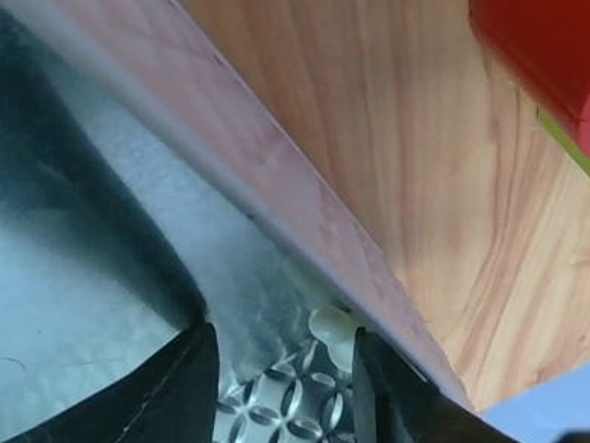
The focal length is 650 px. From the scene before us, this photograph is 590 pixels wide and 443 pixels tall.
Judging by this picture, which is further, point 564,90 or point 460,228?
point 460,228

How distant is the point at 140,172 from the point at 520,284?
141 millimetres

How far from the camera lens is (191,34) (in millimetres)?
91

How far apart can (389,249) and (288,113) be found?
0.058 meters

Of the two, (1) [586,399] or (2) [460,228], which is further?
(1) [586,399]

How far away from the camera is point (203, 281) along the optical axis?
0.142m

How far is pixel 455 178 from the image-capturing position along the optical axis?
5.93 inches

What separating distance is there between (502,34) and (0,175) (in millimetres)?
84

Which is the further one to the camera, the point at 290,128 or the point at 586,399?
the point at 586,399

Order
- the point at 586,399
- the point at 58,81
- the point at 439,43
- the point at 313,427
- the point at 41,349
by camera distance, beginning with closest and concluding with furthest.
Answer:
the point at 58,81, the point at 439,43, the point at 41,349, the point at 313,427, the point at 586,399

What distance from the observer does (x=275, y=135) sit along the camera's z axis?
10.6 cm

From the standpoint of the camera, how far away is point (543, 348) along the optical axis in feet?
0.860

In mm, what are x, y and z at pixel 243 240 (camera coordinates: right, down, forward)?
(-11, 4, 135)

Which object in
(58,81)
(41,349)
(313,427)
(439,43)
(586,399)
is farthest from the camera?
(586,399)

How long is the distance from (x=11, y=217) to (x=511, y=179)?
11.3cm

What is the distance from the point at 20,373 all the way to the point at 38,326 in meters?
0.017

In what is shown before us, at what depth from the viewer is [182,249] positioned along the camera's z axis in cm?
13.1

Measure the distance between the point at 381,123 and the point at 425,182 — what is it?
26 millimetres

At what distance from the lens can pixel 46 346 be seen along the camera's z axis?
0.140 metres

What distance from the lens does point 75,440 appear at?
0.263 feet

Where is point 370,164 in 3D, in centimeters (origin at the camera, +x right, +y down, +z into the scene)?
(1.6, -1.2, 13.6)

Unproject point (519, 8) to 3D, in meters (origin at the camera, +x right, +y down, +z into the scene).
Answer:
(0.035, -0.033, 0.103)

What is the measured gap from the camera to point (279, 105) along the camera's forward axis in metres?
0.115
